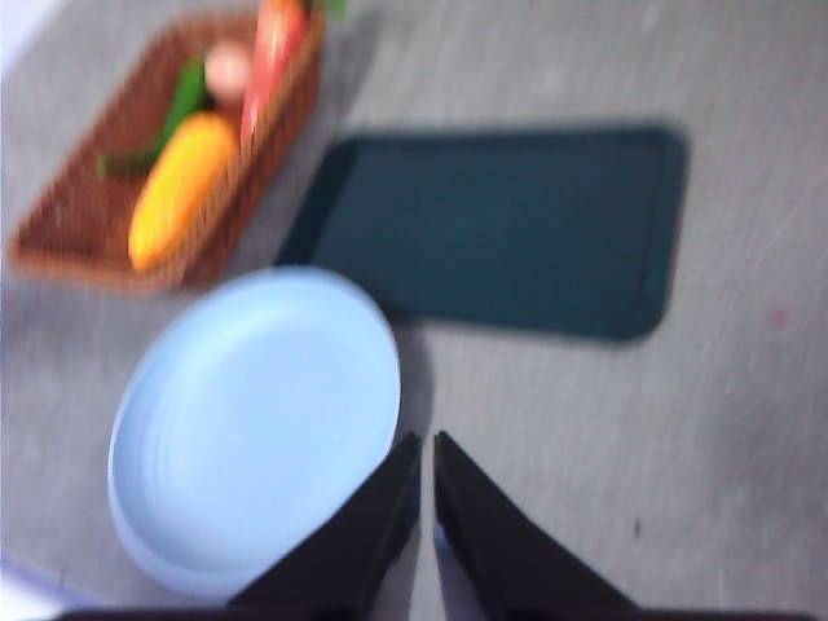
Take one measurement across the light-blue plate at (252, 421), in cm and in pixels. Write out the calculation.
Actual size ≈ 20.1 cm
Edge pixels: (124, 547), (371, 300)
Size in pixels = √((371 − 124)² + (547 − 300)²) = 349 px
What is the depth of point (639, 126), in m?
0.377
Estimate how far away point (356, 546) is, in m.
0.077
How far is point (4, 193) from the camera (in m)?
0.621
